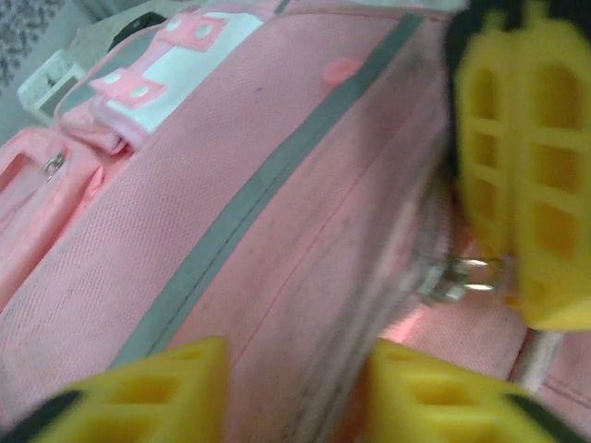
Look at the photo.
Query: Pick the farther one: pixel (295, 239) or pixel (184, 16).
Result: pixel (184, 16)
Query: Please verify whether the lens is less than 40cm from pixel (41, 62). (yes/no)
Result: no
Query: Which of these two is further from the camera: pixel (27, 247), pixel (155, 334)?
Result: pixel (27, 247)
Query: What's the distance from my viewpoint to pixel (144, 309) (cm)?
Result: roughly 12.6cm
